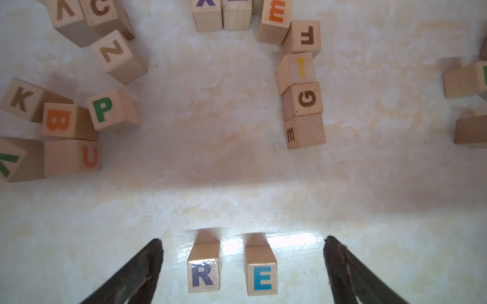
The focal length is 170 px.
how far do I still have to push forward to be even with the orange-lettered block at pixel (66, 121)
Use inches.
~3.5 in

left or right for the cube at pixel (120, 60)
left

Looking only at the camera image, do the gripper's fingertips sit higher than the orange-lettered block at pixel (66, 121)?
no

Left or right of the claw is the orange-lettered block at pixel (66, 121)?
left

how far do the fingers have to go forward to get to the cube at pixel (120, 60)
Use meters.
~0.118 m

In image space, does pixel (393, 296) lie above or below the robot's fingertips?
below

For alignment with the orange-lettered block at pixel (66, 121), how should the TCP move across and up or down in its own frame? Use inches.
6.3 in left, then 1.5 in up

